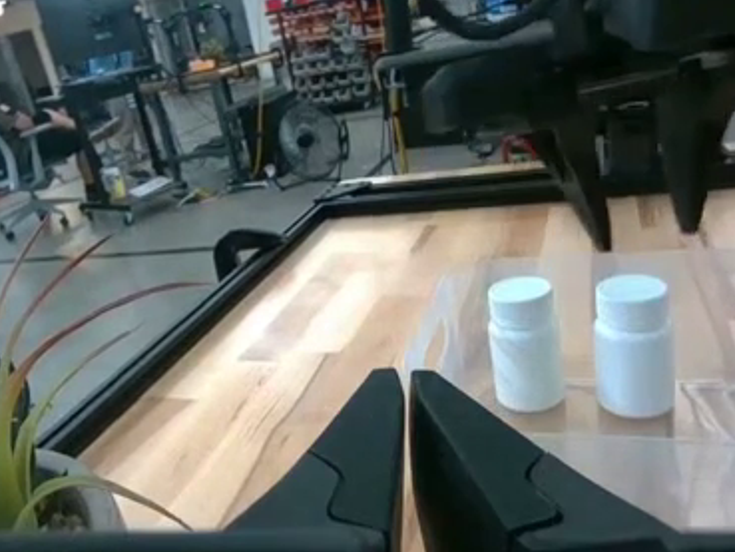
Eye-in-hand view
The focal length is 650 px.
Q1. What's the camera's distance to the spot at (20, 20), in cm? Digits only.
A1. 397.2

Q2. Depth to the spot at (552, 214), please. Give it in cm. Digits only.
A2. 64.6

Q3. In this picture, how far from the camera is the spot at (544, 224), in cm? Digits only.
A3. 62.9

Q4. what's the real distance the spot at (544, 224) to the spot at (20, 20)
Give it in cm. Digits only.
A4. 437.1

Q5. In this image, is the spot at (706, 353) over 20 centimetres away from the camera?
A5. Yes.

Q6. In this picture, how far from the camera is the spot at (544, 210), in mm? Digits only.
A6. 662

